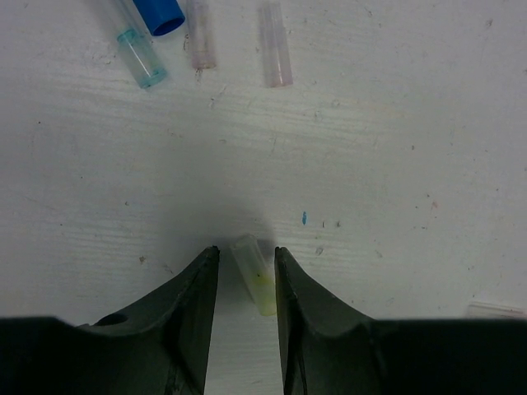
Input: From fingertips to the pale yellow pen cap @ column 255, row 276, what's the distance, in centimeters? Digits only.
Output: 1.6
